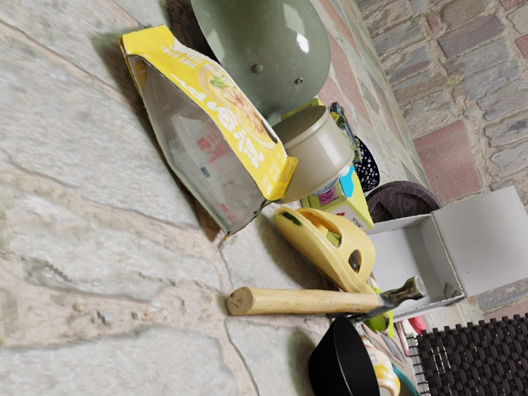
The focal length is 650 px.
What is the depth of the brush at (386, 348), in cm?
92.6
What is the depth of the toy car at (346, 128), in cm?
105.1
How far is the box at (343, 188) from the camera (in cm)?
107.9
